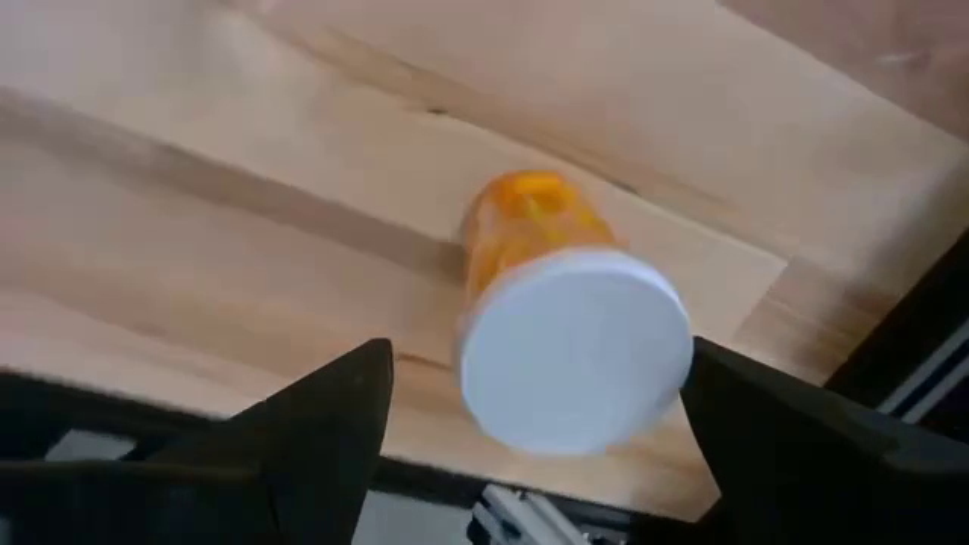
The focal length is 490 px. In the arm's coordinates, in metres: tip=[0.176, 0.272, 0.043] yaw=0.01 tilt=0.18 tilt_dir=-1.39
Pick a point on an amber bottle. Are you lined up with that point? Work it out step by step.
Amber bottle: pixel (568, 333)
Going straight down, the gripper lands at: (542, 355)
Gap right in the image ≈ 0.002 m
Gap up in the image ≈ 0.018 m
Image right, in the arm's axes = (cos(yaw), sin(yaw)) = (cos(0.01), sin(0.01)) = (1.000, 0.010)
Image up, in the arm's axes = (-sin(yaw), cos(yaw)) = (-0.010, 1.000)
Move = gap right · image right + gap up · image up = 0.002 · (1.000, 0.010) + 0.018 · (-0.010, 1.000) = (0.002, 0.018) m
Target = tip + move = (0.176, 0.272) + (0.002, 0.018) = (0.178, 0.290) m
Length of the move = √(0.002² + 0.018²) = 0.018 m
Lined up (within 0.02 m)? 0.018 < 0.02, so yes
